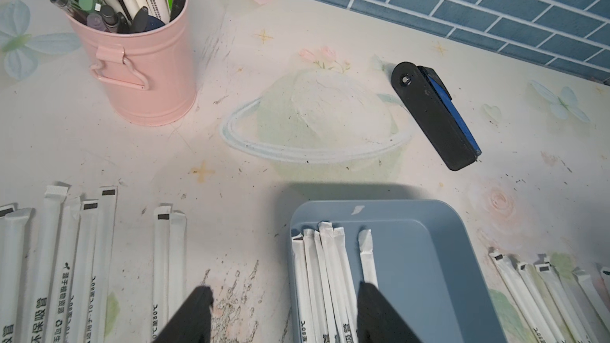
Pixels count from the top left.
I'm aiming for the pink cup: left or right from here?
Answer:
left
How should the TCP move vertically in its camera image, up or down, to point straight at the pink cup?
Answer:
up
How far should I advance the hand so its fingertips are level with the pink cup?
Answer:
6.1 inches
